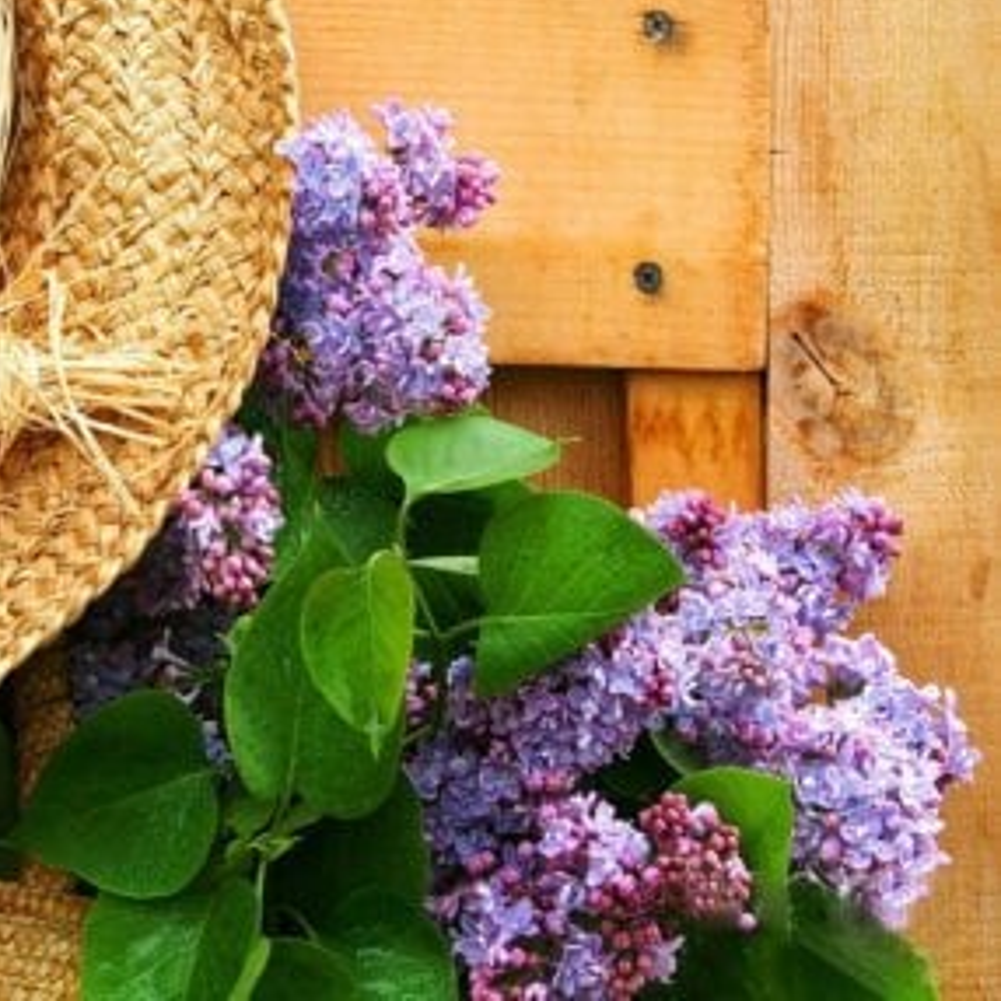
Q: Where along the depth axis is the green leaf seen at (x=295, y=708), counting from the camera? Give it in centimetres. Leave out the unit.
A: 126
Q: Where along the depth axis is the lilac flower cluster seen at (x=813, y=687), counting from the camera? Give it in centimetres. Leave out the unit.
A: 130
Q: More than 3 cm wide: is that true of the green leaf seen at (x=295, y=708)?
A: Yes
